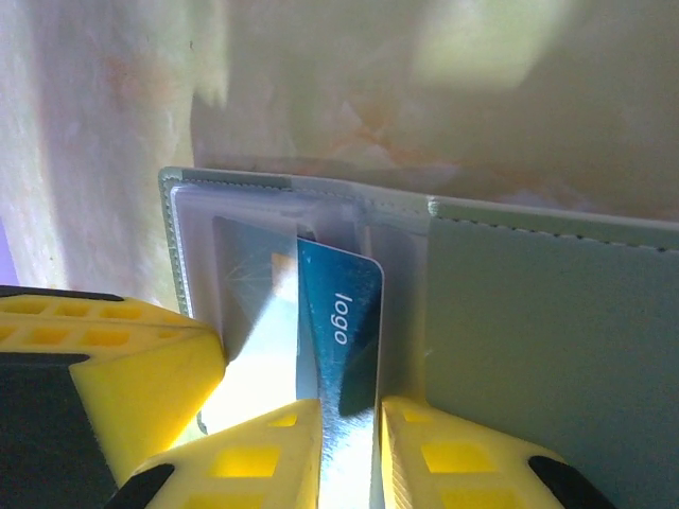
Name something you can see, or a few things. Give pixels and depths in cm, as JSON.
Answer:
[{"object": "blue card", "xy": [337, 318], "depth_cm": 8.5}]

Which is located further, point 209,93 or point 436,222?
point 209,93

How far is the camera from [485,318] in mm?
69

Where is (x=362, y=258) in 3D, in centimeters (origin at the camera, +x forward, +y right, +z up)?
(7.8, 0.4, -0.1)

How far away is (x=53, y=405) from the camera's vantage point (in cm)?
8.4

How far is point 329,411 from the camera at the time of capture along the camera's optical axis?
3.72 inches

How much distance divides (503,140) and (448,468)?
5.7cm

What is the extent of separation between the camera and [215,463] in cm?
6.6

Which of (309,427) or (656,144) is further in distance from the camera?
(309,427)

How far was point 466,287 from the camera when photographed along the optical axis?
0.070m

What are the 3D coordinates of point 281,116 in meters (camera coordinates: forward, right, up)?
(0.102, -0.015, 0.034)

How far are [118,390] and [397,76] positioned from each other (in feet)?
0.290

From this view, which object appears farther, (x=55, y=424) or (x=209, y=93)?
(x=209, y=93)

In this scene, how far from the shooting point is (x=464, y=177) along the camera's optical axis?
7.3cm

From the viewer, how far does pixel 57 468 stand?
87 mm

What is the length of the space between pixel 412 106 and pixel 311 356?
5.7 centimetres

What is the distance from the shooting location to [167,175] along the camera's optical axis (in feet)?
0.464

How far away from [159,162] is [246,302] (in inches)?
3.08
